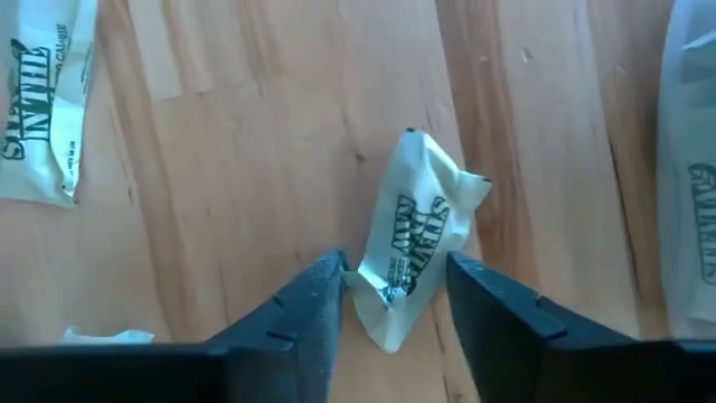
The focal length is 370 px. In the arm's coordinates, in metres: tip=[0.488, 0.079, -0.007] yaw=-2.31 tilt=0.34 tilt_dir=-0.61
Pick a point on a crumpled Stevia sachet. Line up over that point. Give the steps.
Crumpled Stevia sachet: pixel (416, 234)
Going straight down, the gripper lands at: (398, 264)
Offset right in the image ≈ 0.004 m
Offset up in the image ≈ 0.010 m
Image right, in the arm's axes = (cos(yaw), sin(yaw)) = (cos(-2.31), sin(-2.31)) = (-0.674, -0.739)
Image up, in the arm's axes = (-sin(yaw), cos(yaw)) = (0.739, -0.674)
Move = offset right × image right + offset up × image up = 0.004 × (-0.674, -0.739) + 0.010 × (0.739, -0.674) = (0.005, -0.010) m
Goal = tip + move = (0.488, 0.079) + (0.005, -0.010) = (0.493, 0.069) m
Length of the move = √(0.005² + (-0.010)²) = 0.011 m
Lined up before moving (within 0.02 m)? 0.011 < 0.02, so yes
